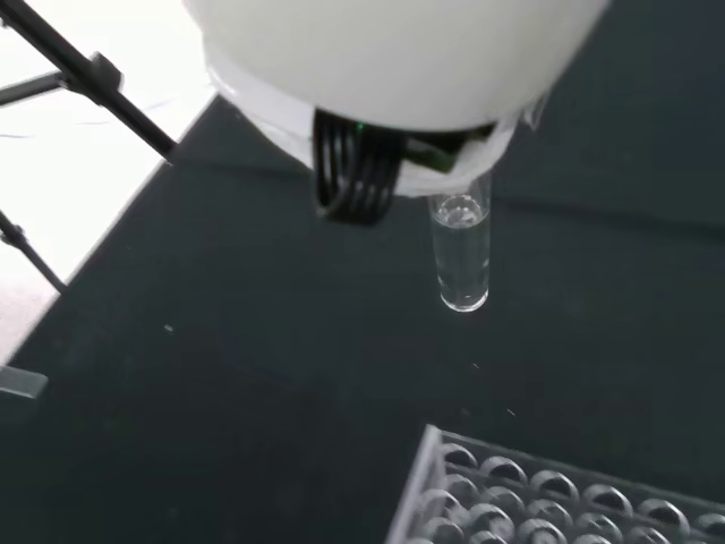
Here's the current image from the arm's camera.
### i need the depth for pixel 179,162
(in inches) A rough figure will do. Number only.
25

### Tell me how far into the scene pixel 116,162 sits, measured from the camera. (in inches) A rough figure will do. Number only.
65

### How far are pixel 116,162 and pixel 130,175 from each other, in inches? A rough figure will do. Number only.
3

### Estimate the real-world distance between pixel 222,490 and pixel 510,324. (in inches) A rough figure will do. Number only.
8

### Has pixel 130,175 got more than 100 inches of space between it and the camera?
Nope

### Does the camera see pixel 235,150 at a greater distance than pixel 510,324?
Yep

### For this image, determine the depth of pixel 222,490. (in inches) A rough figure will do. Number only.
16

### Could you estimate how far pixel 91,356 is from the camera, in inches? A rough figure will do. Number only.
20

